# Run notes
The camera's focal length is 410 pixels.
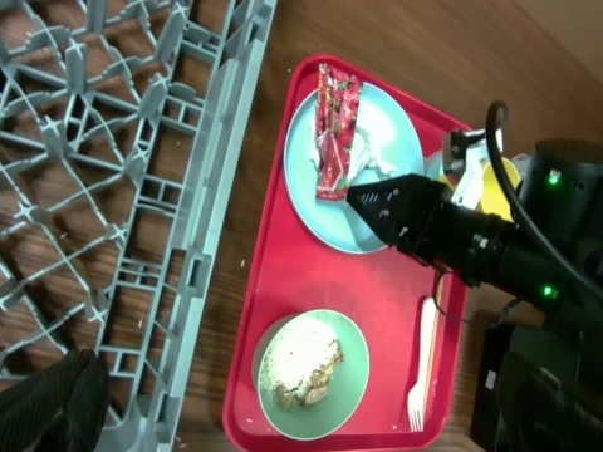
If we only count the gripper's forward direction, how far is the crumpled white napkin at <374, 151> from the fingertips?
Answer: 390 mm.
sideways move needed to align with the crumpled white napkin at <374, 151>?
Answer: 80 mm right.
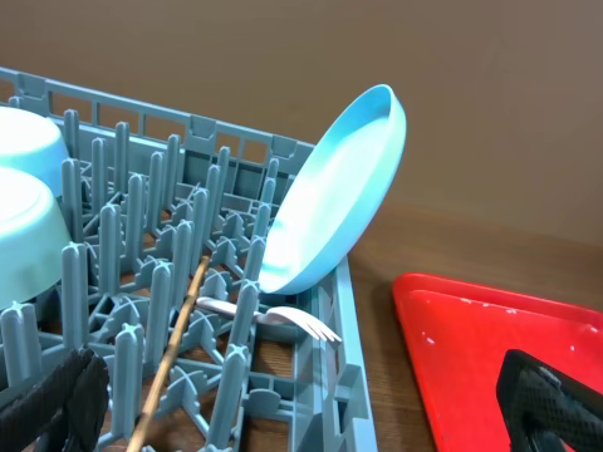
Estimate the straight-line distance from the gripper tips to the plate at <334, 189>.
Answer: 271 mm.
